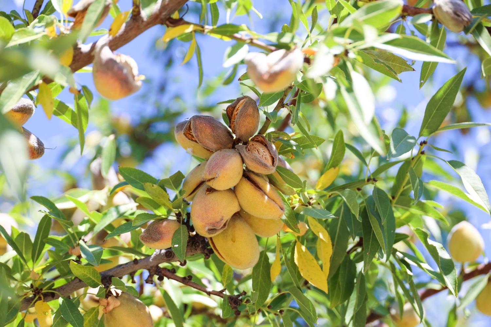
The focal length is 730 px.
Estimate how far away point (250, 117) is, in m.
0.525
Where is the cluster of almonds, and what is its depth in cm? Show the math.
Location: (228, 186)
Edges: (222, 260), (238, 98)
Size in pixels = √((238 − 222)² + (260 − 98)²) = 163 px
True size ≈ 11.8 cm
Distance = focal length × true size ÷ size in pixels = 730 × 11.8 ÷ 163 = 52.8 cm
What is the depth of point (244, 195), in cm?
51.3
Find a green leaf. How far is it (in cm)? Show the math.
Location: (414, 49)
Edges: (373, 44), (454, 62)
Size in pixels = √((454 − 373)² + (62 − 44)²) = 83 px
True size ≈ 5.1 cm
Distance = focal length × true size ÷ size in pixels = 730 × 5.1 ÷ 83 = 44.9 cm
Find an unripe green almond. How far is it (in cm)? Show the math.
Location: (274, 68)
Edges: (247, 73), (303, 63)
Size in pixels = √((303 − 247)² + (73 − 63)²) = 57 px
True size ≈ 3.4 cm
Distance = focal length × true size ÷ size in pixels = 730 × 3.4 ÷ 57 = 43.5 cm
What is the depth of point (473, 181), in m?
0.543
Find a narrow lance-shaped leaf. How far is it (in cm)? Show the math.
Location: (441, 104)
Edges: (421, 136), (464, 68)
Size in pixels = √((464 − 421)² + (136 − 68)²) = 80 px
True size ≈ 6.3 cm
Distance = focal length × true size ÷ size in pixels = 730 × 6.3 ÷ 80 = 57.5 cm
